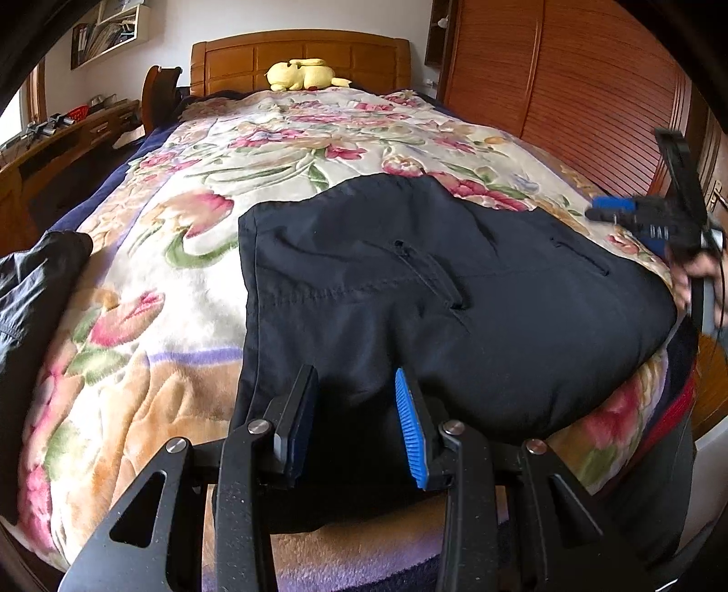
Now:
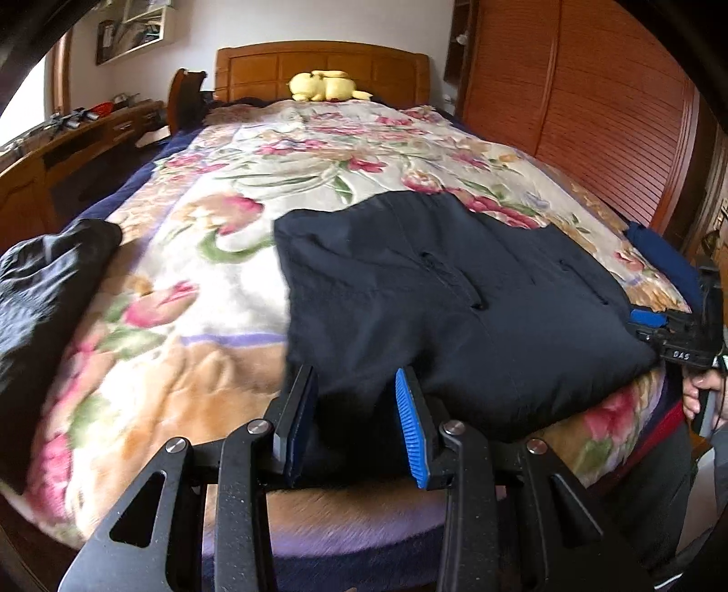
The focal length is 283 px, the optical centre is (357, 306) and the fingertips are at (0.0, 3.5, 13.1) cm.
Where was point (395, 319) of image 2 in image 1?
[366, 327]
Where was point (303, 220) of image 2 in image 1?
[269, 214]
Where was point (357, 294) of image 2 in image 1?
[322, 298]
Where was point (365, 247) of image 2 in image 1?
[333, 240]
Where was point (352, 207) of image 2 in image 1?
[321, 195]
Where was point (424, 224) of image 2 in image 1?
[399, 210]
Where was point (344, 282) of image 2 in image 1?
[308, 284]
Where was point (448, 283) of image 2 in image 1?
[426, 277]
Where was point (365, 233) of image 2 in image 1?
[334, 224]
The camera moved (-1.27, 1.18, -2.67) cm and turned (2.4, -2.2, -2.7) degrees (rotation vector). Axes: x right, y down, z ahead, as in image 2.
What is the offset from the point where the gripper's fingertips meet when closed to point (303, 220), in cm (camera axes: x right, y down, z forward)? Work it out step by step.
Same point in image 1: (269, 214)
Lens distortion: too large to triangulate
Depth by eye ≈ 28.4 cm
Right of the camera ≈ -5.7 cm
Down from the camera ≈ -9.0 cm
Offset = (right, down, depth) - fingertips = (-5.7, -9.0, 28.4) - (0.0, 3.5, 13.1) = (-5.7, -12.5, 15.3) cm
Would the fingertips close on that exact spot? no
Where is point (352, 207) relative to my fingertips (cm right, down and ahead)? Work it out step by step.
Same point in image 1: (321, 195)
Lens distortion: too large to triangulate
Depth by eye ≈ 29.9 cm
Right of the camera ≈ -0.5 cm
Down from the camera ≈ -10.9 cm
Offset = (right, down, depth) - fingertips = (-0.5, -10.9, 29.9) - (0.0, 3.5, 13.1) = (-0.5, -14.4, 16.8) cm
Would the fingertips close on that exact spot? no
